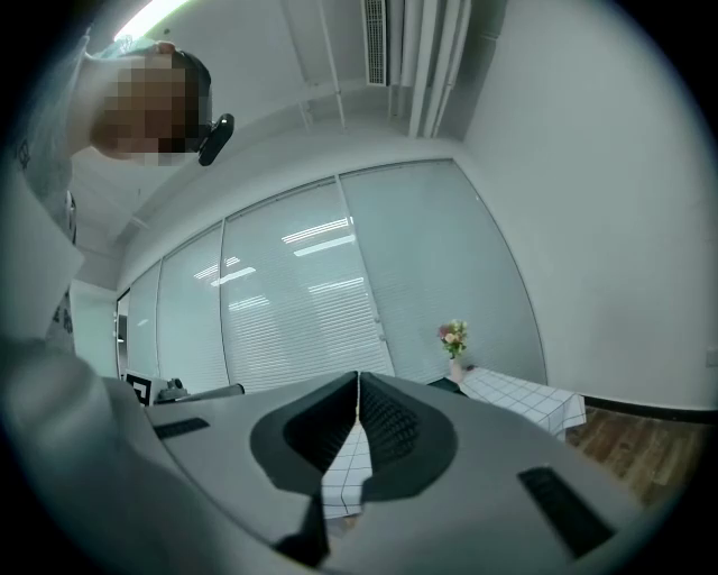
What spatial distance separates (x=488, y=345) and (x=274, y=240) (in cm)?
161.6

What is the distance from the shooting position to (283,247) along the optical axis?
1126 millimetres

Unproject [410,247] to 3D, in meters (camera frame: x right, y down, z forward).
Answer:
(0.326, -0.256, 1.061)

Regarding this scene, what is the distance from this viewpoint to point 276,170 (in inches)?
53.25

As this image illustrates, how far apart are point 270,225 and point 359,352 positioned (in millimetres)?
1130

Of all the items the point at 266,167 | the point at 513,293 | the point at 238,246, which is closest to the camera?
the point at 513,293

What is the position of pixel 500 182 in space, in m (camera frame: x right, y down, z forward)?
(1.160, -0.861, 1.020)

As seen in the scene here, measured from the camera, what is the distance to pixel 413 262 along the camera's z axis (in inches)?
40.80

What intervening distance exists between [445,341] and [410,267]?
0.500 meters

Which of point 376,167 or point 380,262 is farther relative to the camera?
point 376,167

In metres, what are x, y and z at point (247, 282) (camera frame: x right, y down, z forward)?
(-0.806, -0.032, 1.081)

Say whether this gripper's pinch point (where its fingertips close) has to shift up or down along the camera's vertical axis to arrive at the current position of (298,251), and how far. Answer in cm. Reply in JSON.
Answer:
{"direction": "up", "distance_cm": 30.0}

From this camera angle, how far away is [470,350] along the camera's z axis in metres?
0.875

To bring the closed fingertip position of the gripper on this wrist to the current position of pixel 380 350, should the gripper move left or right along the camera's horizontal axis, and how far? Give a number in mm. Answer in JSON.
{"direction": "right", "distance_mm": 125}

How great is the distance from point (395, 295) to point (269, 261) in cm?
88.9

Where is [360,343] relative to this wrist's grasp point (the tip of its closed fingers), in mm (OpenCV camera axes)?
(11, 269, 834)

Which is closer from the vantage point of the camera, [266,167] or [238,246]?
[238,246]

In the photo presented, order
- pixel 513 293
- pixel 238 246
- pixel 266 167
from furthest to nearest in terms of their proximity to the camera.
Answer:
pixel 266 167, pixel 238 246, pixel 513 293

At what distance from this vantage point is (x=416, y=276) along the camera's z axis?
39.85 inches

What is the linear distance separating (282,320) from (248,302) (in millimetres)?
302

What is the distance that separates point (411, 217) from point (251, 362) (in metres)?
1.459

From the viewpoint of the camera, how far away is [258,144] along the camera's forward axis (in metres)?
1.539

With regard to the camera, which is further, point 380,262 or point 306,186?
point 306,186

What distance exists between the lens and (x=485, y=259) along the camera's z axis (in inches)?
39.45

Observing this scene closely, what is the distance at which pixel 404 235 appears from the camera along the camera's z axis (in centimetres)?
108.5

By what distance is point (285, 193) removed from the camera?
125.6 centimetres

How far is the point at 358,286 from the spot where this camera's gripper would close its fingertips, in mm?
917
